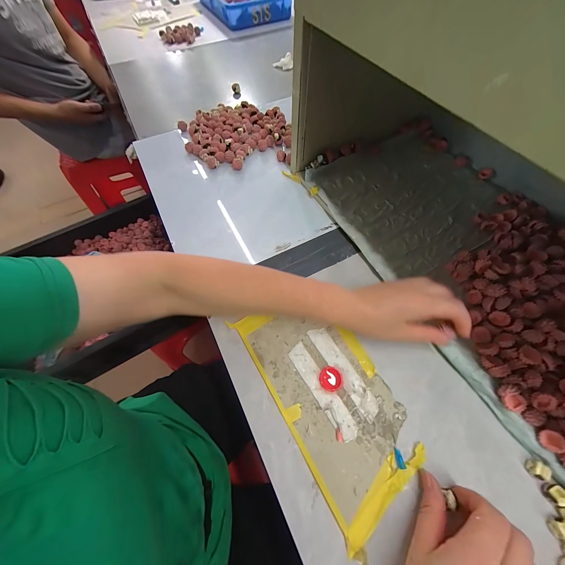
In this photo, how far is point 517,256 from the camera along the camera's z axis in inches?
12.74

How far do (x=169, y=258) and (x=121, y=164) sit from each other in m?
1.02

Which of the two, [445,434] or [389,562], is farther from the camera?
[445,434]

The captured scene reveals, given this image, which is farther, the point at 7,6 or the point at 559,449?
the point at 7,6

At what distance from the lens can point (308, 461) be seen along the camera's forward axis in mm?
257

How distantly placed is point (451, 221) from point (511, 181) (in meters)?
0.13

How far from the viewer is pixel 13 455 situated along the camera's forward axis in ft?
0.49

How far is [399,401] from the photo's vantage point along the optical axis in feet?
0.92

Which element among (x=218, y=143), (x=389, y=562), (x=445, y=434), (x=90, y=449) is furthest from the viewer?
(x=218, y=143)

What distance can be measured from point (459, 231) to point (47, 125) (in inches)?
47.29

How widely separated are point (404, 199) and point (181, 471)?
0.51 meters

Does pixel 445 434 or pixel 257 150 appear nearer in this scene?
pixel 445 434

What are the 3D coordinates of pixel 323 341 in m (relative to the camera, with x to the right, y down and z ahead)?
(0.054, 0.077, 0.314)

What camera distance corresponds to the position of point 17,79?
729 mm

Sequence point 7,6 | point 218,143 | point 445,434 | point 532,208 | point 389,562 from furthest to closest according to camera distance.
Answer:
point 7,6, point 218,143, point 532,208, point 445,434, point 389,562

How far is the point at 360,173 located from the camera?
44.2 cm

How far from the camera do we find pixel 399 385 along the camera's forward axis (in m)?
0.29

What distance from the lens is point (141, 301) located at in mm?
231

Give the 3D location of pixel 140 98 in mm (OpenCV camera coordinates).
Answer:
(-444, -577, 754)

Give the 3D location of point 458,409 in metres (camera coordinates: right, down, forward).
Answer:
(0.203, 0.147, 0.277)

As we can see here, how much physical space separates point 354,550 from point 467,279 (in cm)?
33.4

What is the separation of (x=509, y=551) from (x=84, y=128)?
129.6 centimetres

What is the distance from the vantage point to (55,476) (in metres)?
0.16
